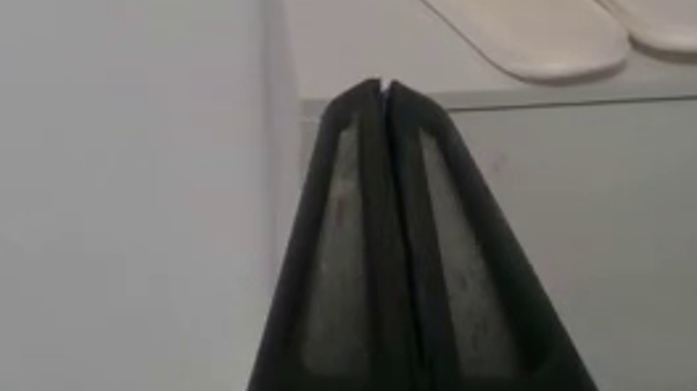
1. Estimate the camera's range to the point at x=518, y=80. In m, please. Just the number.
0.34
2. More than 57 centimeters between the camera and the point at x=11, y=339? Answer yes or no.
Yes.
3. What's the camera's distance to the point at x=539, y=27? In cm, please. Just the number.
35
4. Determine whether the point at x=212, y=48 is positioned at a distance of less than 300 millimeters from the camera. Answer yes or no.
No.
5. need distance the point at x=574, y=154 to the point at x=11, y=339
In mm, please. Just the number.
539
